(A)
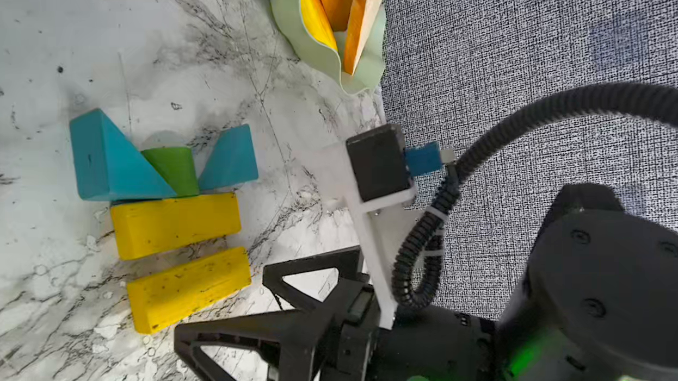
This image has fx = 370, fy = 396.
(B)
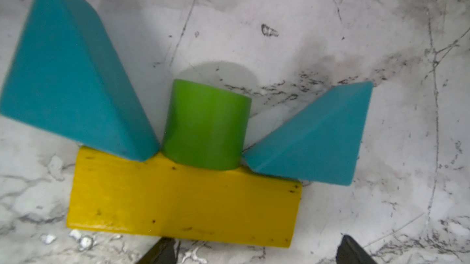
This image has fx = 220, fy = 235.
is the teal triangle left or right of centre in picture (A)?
Left.
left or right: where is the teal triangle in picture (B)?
Left.
